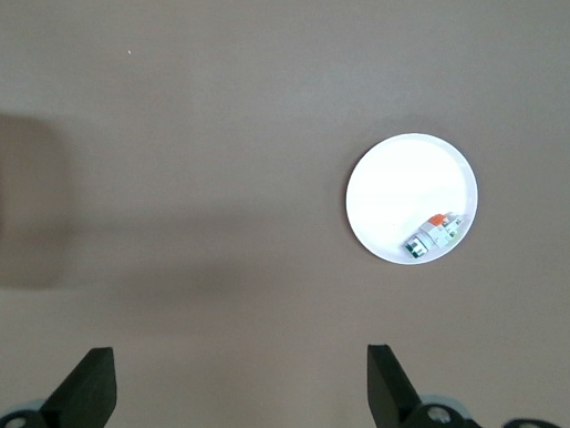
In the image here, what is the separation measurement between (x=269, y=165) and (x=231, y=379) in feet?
1.083

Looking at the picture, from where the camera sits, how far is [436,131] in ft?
1.996

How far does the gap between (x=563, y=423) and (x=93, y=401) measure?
0.782 m

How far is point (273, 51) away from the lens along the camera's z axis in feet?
1.920

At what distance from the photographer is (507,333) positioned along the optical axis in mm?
658

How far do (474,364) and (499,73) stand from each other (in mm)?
428

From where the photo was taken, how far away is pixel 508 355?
663 millimetres

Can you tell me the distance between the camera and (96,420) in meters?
0.135

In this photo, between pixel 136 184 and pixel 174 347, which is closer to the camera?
pixel 136 184

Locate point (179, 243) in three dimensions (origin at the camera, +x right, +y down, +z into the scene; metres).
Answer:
(-0.154, 0.043, 0.624)

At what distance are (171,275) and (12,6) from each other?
0.438 meters

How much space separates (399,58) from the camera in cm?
59.1

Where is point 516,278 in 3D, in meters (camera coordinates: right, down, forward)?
(0.341, 0.095, 0.645)

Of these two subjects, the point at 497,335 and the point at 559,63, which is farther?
the point at 497,335

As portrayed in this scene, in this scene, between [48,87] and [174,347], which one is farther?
[174,347]

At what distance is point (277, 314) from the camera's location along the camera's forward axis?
64.4 cm

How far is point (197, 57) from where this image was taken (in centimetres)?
58.3

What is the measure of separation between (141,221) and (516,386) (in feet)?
2.030

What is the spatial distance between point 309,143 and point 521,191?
31.4 centimetres

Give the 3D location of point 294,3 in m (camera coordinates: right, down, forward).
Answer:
(0.013, -0.288, 0.576)

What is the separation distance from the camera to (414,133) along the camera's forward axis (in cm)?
60.8
